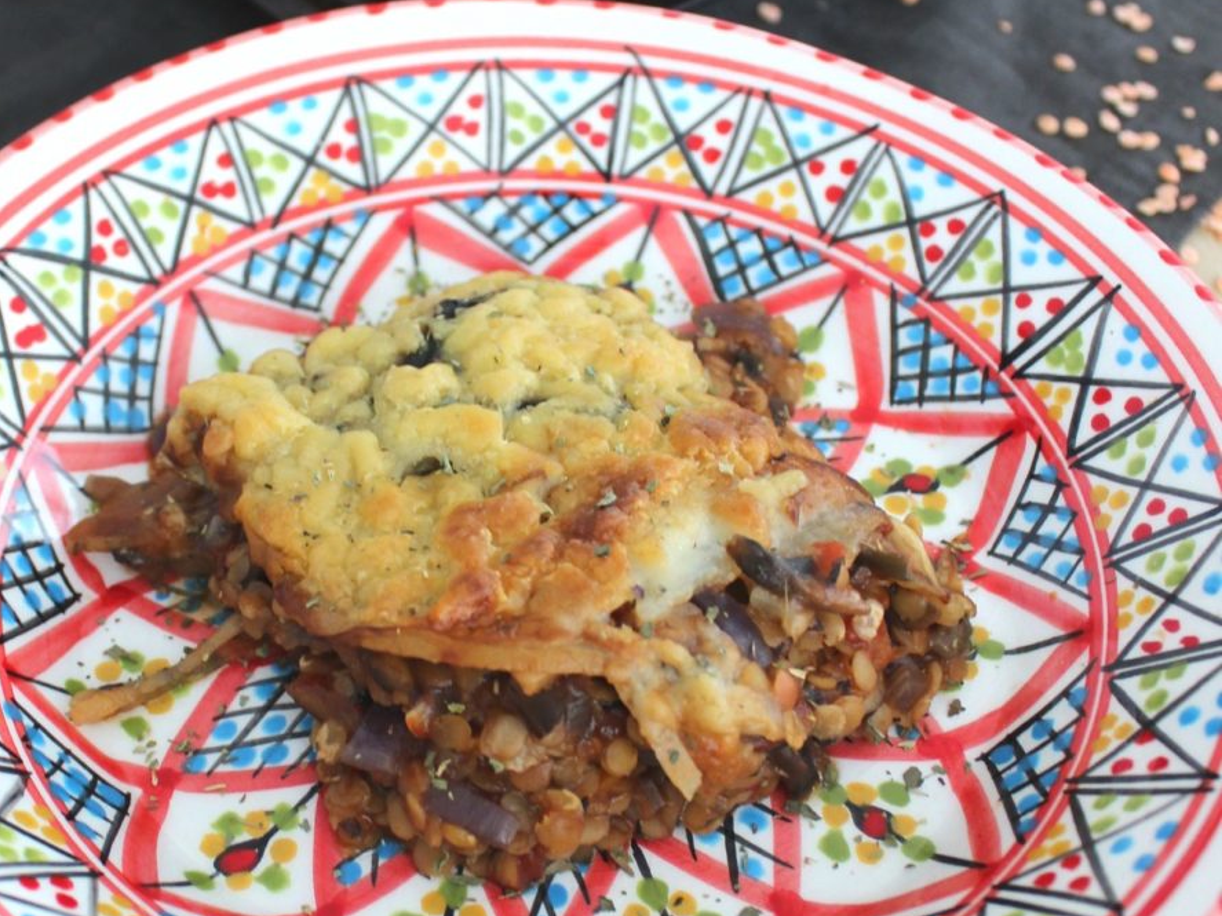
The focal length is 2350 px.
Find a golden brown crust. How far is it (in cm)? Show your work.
Position in the image: (518, 496)
Edge pixels: (182, 397), (860, 602)
Apparent span = sqrt((860 - 182)^2 + (602 - 397)^2) = 708 px
Actual span ≈ 13.3 cm
Distance = focal length * actual span / apparent span = 2350 * 13.3 / 708 = 44.1 cm
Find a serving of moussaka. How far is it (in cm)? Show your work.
Position in the image: (543, 572)
Edge pixels: (90, 491), (966, 646)
Apparent span = sqrt((966 - 90)^2 + (646 - 491)^2) = 890 px
Actual span ≈ 16.5 cm
Distance = focal length * actual span / apparent span = 2350 * 16.5 / 890 = 43.6 cm
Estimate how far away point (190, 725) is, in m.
0.449
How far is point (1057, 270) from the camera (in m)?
0.492
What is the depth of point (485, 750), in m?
0.420
